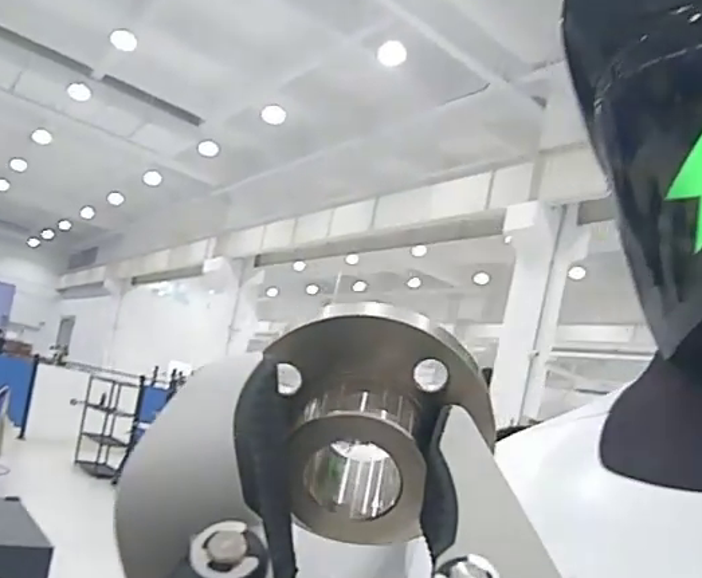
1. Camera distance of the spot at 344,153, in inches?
It's roughly 249.7 inches from the lens.
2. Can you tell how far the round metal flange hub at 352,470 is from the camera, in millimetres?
130 millimetres.
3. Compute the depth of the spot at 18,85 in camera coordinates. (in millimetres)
Approximately 6381 millimetres.
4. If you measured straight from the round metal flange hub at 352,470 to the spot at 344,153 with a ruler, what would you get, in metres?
Estimated: 6.343 metres.
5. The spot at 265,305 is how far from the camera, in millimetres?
It's about 7333 millimetres away.
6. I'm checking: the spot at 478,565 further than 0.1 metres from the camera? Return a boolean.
False
